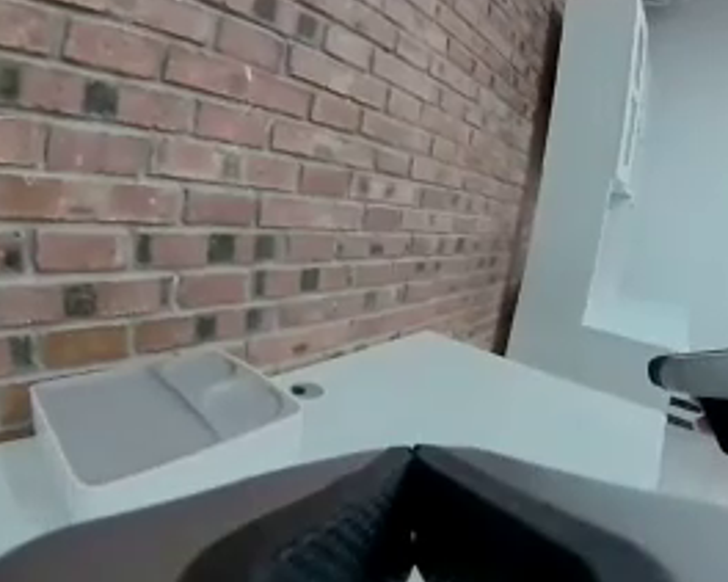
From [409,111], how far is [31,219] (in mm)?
690

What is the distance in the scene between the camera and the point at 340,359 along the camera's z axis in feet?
2.77

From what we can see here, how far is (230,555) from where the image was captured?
66 millimetres

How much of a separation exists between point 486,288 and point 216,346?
38.32 inches

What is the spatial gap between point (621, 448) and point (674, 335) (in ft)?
3.13

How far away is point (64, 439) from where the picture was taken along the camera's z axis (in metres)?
0.35

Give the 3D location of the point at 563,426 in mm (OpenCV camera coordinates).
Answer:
(351, 249, 680)

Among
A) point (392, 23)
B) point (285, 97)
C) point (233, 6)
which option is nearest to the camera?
point (233, 6)

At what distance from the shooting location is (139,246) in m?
0.50

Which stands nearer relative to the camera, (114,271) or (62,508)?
(62,508)

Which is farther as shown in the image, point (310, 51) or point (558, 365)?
point (558, 365)

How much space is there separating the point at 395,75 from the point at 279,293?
1.563ft

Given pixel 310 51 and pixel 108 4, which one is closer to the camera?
pixel 108 4

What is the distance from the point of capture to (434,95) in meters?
0.86

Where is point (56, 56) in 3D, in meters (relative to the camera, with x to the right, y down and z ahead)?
(-0.339, -0.241, 0.360)

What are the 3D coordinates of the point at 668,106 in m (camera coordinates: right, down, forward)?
(1.796, -1.083, 1.924)

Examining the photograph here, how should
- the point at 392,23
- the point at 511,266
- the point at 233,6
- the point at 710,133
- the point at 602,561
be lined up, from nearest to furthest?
1. the point at 602,561
2. the point at 233,6
3. the point at 392,23
4. the point at 511,266
5. the point at 710,133

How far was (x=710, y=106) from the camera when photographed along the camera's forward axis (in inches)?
70.11

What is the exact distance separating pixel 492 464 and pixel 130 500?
1.183 ft

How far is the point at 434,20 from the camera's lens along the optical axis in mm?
786

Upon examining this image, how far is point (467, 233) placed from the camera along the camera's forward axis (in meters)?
1.15

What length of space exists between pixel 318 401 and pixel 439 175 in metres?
0.60

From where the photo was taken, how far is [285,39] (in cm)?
55.7
